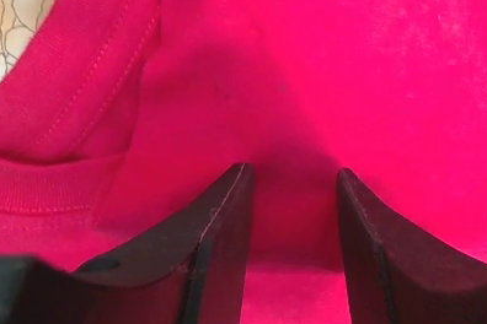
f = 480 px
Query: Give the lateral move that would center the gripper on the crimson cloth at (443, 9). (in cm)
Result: right 4.6
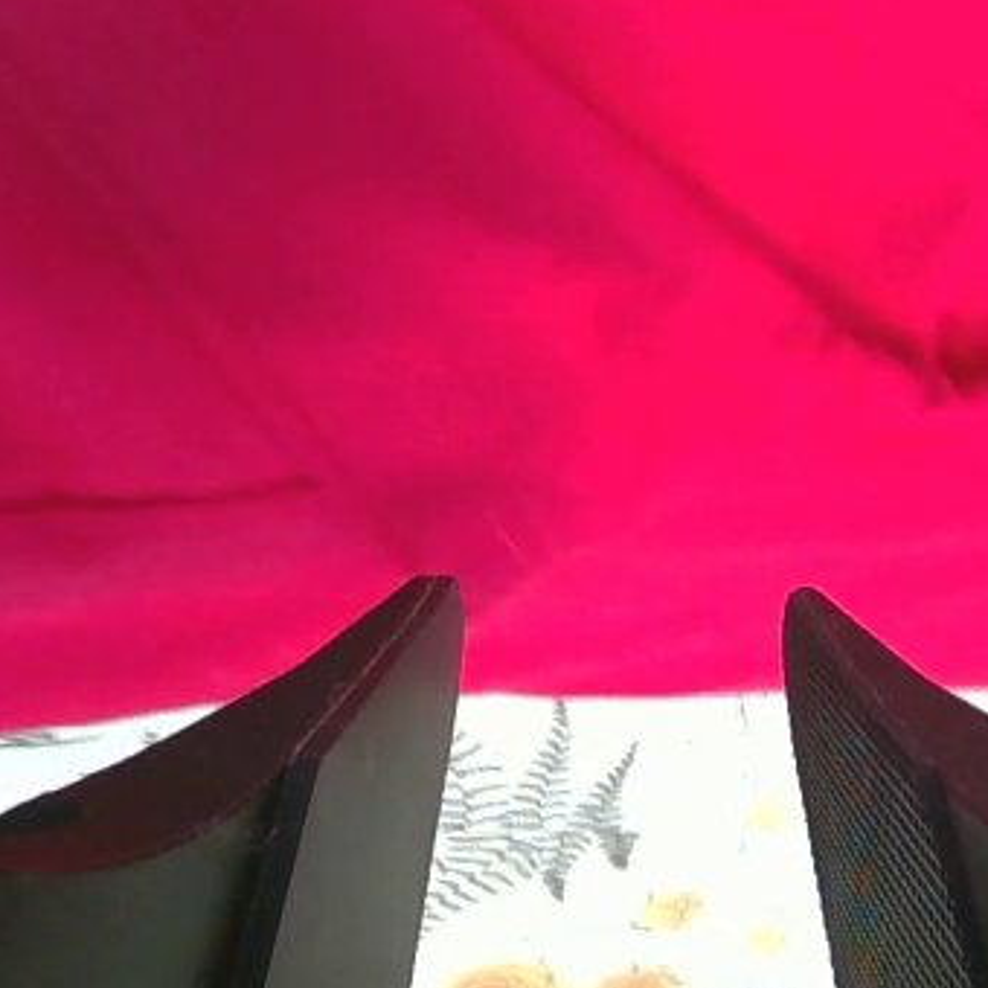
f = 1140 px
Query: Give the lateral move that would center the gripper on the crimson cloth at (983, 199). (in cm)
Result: right 6.7
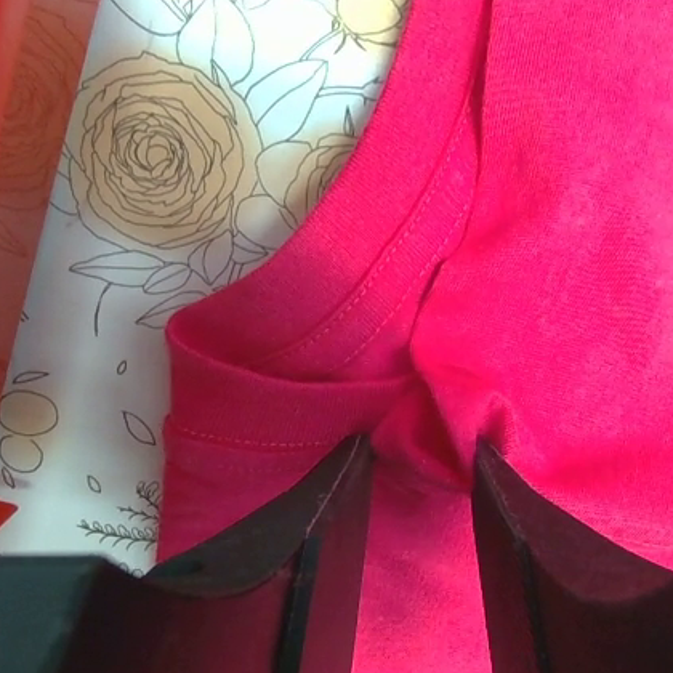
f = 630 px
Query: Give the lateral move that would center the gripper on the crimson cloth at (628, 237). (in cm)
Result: right 4.7
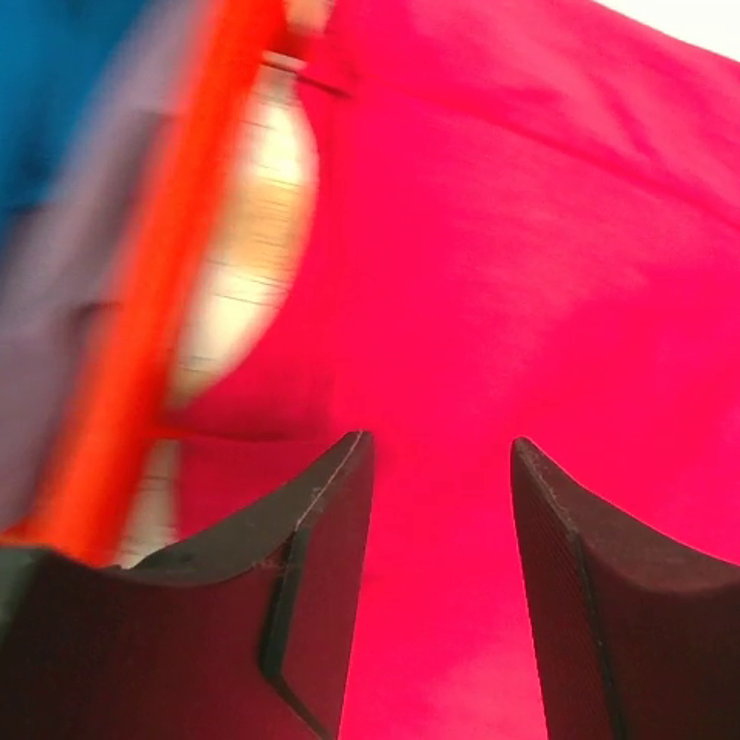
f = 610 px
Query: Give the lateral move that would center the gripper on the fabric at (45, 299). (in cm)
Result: left 10.7
